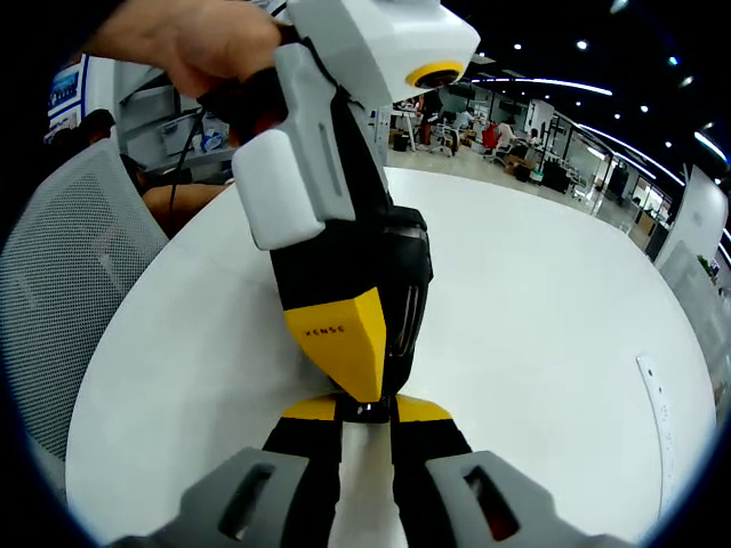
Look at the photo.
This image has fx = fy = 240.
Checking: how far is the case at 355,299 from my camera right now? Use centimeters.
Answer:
Estimated at 6.9 cm.
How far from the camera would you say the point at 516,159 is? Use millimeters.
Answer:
About 3466 mm.
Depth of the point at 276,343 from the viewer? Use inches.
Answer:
Around 6.0 in.
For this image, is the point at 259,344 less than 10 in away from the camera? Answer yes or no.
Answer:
yes
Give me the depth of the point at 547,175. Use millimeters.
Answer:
Its depth is about 3280 mm.
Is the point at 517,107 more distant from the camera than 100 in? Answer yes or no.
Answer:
yes
